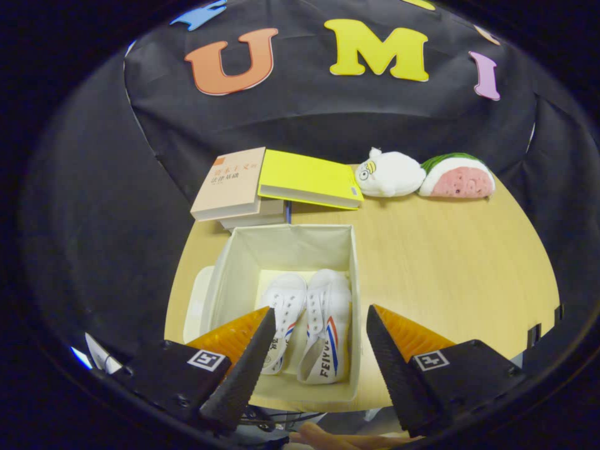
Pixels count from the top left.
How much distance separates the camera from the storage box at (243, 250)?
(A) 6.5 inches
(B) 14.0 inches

B

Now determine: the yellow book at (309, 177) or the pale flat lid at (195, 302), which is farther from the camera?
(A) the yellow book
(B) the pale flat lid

A

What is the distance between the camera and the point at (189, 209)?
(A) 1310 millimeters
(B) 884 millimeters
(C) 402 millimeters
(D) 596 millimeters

B

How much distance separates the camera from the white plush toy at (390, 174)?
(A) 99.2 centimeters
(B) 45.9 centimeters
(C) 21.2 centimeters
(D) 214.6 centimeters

B

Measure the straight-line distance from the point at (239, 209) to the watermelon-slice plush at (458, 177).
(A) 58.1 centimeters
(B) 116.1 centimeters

A

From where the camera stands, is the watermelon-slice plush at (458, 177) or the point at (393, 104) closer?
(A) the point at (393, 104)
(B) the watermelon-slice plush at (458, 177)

B

